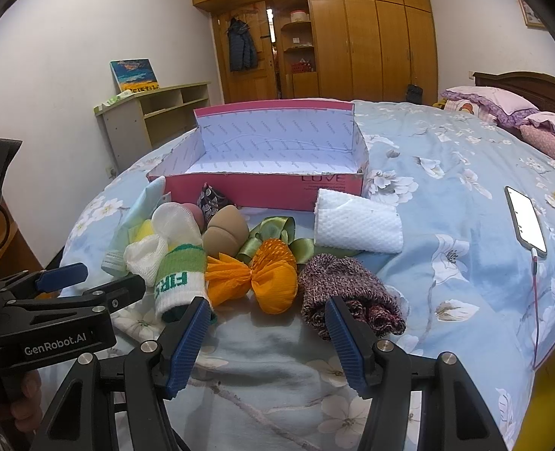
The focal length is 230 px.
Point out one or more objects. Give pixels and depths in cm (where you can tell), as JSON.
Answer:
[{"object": "open pink box", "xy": [253, 191], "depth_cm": 25.7}, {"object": "white cloth", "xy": [359, 225], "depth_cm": 18.2}, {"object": "white mesh pouch", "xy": [148, 255]}, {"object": "lit phone", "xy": [526, 221]}]

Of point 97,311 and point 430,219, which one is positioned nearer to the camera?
point 97,311

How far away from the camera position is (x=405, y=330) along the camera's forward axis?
136mm

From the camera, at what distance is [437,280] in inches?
6.51

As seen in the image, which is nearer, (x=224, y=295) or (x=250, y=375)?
(x=250, y=375)

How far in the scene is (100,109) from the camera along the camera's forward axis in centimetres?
107.7

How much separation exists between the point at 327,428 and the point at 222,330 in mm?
103

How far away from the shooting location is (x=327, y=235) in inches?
7.05

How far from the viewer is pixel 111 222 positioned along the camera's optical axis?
28.3cm

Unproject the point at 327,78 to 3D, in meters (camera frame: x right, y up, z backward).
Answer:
(0.628, 1.840, -2.433)

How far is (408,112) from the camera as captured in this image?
2.867ft

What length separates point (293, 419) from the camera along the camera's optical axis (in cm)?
9.7

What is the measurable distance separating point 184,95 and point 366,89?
2121 millimetres

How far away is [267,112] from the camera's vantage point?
0.35 metres

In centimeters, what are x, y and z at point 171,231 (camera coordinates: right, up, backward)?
(-8.6, -0.4, -17.5)

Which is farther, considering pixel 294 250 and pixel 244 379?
pixel 294 250

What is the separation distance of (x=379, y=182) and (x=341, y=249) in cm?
14.1

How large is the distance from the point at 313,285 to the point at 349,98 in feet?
9.98
